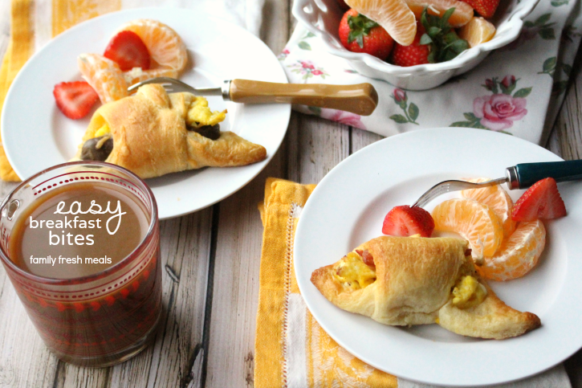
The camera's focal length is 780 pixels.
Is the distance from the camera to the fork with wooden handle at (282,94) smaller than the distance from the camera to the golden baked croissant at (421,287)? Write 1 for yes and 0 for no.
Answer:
0
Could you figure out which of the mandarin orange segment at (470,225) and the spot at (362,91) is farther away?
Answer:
The spot at (362,91)
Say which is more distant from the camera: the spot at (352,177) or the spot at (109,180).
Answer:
The spot at (352,177)
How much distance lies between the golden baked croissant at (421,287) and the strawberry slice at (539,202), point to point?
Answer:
About 4.0 inches
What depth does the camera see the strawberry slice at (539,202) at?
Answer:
About 19.2 inches
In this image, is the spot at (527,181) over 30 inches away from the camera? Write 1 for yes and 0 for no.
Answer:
0
